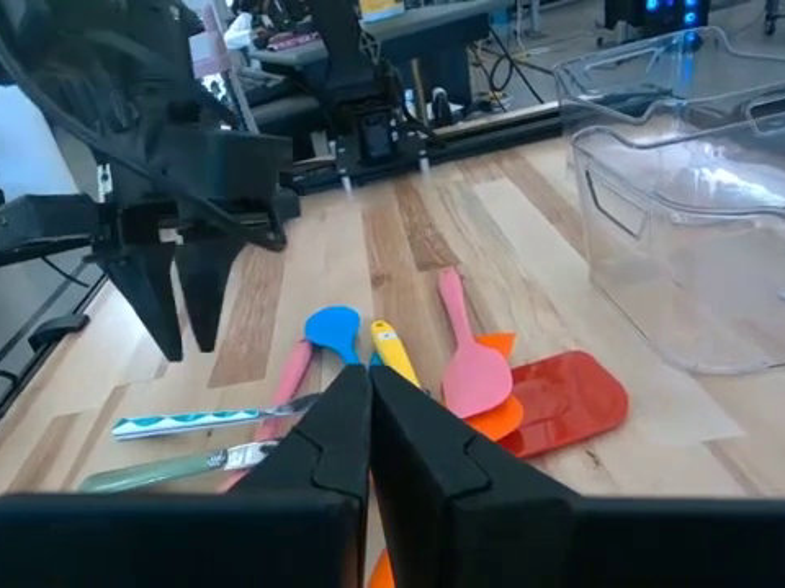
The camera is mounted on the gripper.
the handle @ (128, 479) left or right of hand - Left
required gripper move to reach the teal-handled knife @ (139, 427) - 14 centimeters left, then 16 centimeters down, then 22 centimeters forward
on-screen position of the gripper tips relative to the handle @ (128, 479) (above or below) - Above
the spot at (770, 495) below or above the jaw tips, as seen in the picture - Below
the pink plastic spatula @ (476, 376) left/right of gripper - Right
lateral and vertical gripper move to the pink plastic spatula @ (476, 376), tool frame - 8 centimeters right, then 9 centimeters down
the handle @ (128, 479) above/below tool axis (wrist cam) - 17 centimeters down
